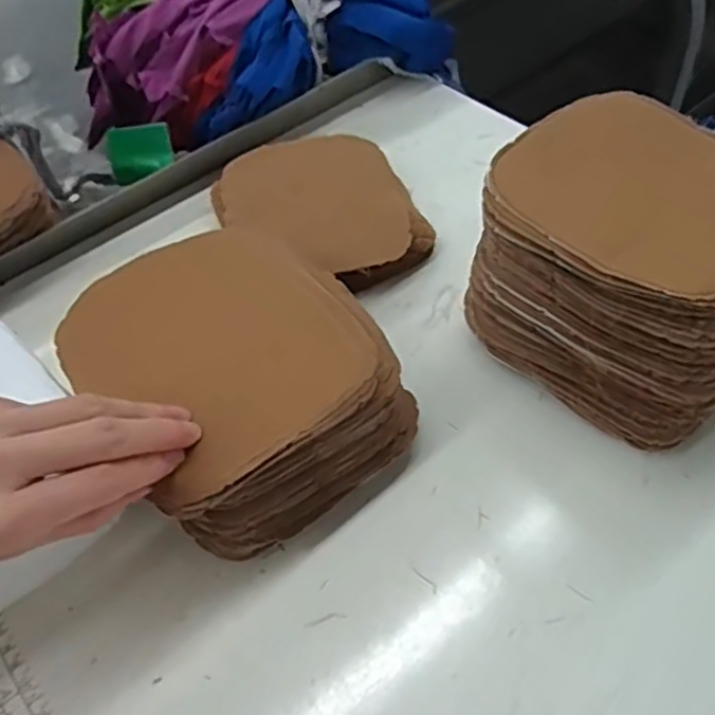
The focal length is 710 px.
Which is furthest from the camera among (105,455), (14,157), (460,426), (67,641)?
(14,157)

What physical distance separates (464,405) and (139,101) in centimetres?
36.3

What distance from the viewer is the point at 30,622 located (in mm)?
349

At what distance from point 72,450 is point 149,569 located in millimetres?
117

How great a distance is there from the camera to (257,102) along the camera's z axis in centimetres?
54.2

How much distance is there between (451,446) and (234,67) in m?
0.343

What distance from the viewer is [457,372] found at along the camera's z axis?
42.1 centimetres

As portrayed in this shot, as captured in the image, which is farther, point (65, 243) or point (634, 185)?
point (65, 243)

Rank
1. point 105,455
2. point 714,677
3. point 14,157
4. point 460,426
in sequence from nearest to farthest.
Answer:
1. point 105,455
2. point 714,677
3. point 460,426
4. point 14,157

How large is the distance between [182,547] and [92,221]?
0.896 feet

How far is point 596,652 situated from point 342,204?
31.2 centimetres

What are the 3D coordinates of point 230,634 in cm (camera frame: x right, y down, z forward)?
(-6.0, 13.1, 33.7)

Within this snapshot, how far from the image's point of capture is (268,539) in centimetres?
34.9

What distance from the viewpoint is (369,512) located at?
14.50 inches

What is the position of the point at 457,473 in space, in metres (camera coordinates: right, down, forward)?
(0.054, 0.062, 0.379)

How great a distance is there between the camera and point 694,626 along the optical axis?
316 mm

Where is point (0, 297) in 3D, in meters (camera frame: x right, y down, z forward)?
(-0.250, -0.042, 0.508)

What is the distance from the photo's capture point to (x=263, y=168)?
527 mm

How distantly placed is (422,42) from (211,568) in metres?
0.466

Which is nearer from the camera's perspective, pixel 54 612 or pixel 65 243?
pixel 54 612

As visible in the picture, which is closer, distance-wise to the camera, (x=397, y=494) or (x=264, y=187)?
(x=397, y=494)

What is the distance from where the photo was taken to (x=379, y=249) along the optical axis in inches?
17.91

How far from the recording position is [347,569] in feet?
1.149
